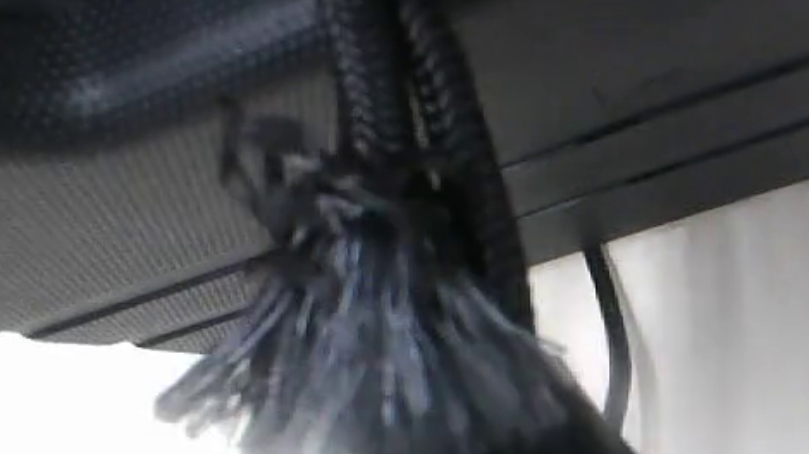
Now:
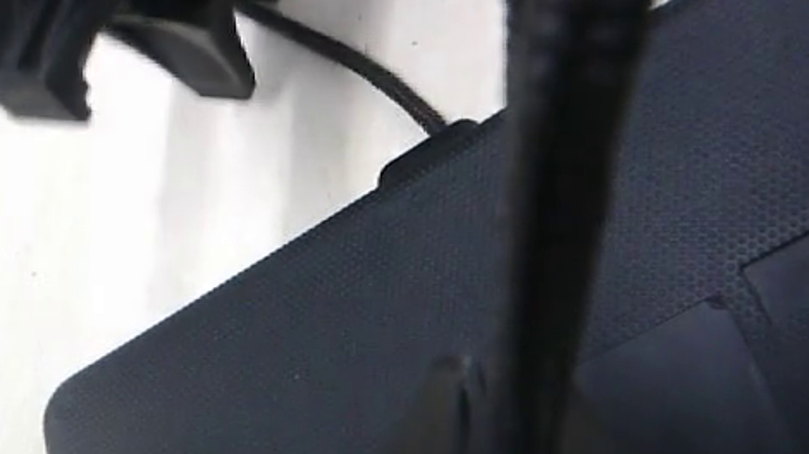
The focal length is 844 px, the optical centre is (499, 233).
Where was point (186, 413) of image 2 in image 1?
out of view
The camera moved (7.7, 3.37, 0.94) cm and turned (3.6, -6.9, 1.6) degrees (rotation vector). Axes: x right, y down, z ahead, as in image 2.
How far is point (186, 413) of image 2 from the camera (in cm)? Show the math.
Same point in image 1: out of view, so can't triangulate
Depth ~ 20.6 cm
